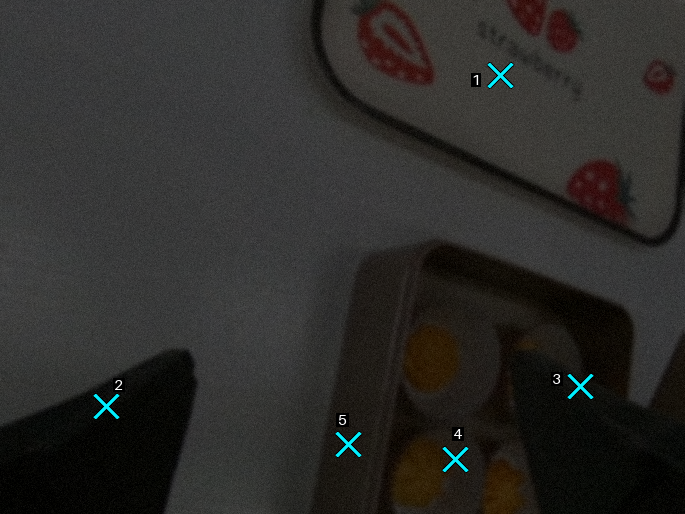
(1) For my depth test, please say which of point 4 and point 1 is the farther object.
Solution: Point 1
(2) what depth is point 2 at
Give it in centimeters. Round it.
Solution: 10 cm
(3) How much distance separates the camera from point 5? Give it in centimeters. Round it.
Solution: 30 cm
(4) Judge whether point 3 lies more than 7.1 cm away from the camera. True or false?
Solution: True
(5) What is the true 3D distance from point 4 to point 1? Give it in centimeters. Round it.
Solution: 26 cm
